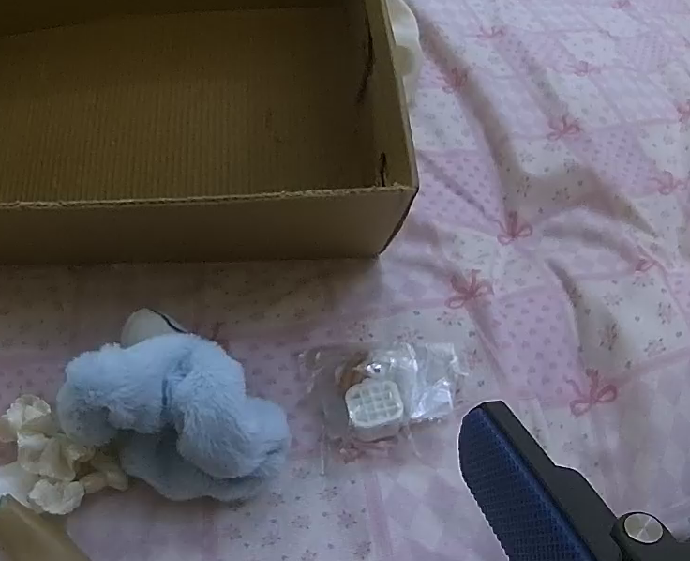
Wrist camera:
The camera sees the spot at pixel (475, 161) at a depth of 14.6 in.
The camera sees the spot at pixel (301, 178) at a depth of 12.8 in.
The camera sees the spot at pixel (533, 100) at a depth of 15.5 in.
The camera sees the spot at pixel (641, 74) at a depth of 16.6 in.
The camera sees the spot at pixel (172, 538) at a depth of 8.2 in.
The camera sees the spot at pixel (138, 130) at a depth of 12.8 in.
